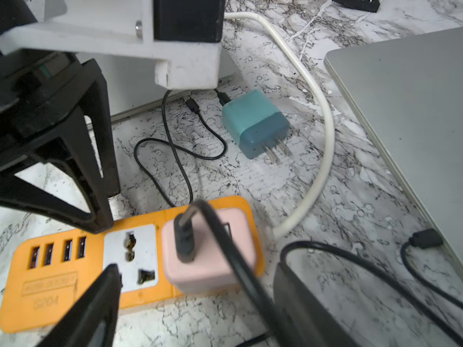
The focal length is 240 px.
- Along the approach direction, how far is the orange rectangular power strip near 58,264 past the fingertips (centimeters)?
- About 4.2 cm.
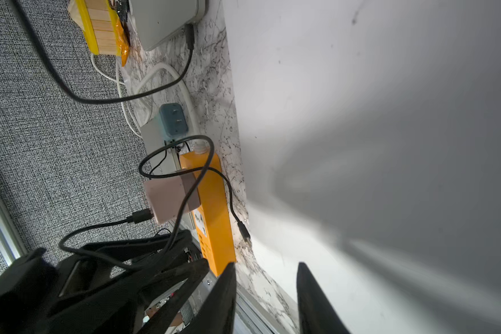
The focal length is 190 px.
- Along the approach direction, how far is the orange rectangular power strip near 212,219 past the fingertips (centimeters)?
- About 11.8 cm.
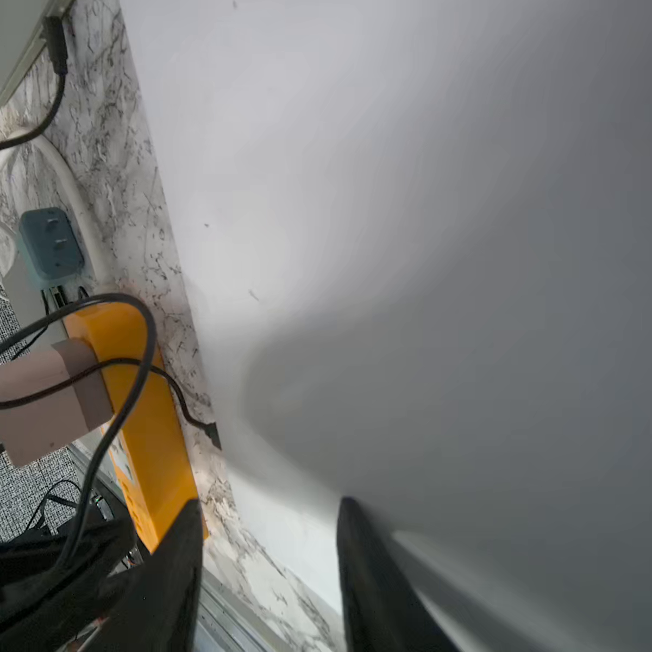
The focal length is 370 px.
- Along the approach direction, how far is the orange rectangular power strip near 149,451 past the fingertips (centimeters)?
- About 8.8 cm.
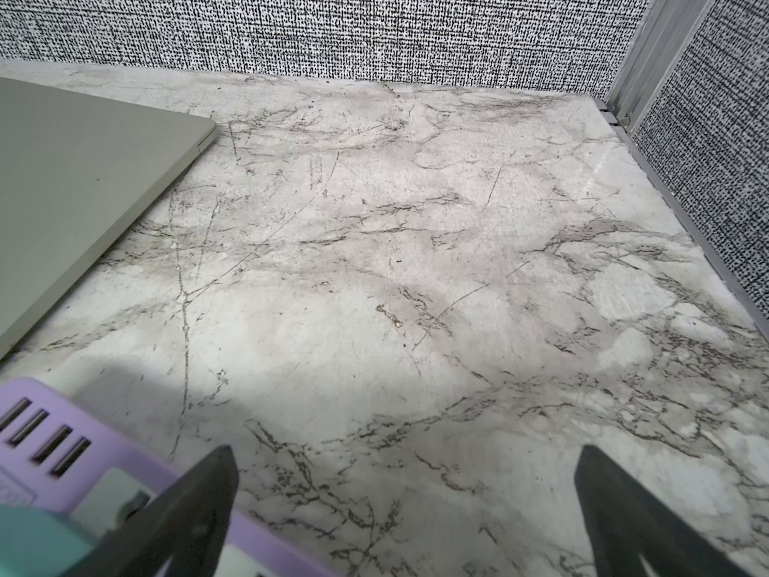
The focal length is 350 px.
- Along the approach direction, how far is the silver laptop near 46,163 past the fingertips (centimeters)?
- About 18.3 cm.
